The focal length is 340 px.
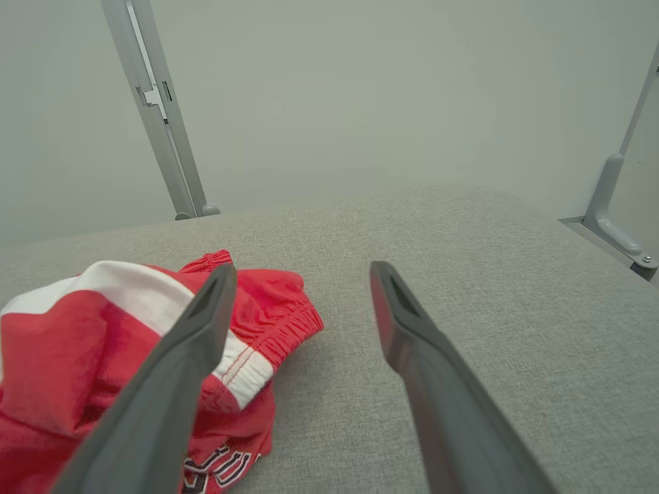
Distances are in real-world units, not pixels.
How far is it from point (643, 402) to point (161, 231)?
0.447m

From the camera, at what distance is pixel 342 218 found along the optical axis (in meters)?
0.398

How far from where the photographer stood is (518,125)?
29.90 inches

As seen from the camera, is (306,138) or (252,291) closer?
(252,291)

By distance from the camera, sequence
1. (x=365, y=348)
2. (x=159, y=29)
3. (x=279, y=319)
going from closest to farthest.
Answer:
1. (x=279, y=319)
2. (x=365, y=348)
3. (x=159, y=29)

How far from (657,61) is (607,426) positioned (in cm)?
88.8

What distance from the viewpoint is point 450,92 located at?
27.50 inches

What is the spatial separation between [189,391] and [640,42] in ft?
3.298

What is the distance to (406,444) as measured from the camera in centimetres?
18.6

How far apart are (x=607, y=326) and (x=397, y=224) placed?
19.1 centimetres

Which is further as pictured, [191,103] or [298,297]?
[191,103]

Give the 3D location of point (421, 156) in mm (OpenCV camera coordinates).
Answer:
(199, -198, 763)

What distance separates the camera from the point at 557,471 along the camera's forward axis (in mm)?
176

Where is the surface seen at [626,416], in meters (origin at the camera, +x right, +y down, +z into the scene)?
(0.162, 0.093, 0.196)

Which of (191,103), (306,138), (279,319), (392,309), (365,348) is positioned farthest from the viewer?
(306,138)

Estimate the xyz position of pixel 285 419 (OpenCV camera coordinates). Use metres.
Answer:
(-0.026, 0.101, 0.196)

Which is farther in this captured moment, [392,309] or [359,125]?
[359,125]

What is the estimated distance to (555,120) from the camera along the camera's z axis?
2.517ft

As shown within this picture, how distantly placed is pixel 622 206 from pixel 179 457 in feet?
3.822

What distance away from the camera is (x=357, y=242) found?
349 millimetres

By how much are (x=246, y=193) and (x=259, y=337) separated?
0.615 m

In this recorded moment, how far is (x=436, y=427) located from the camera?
0.214ft

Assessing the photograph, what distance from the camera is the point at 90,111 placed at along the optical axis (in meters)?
0.586
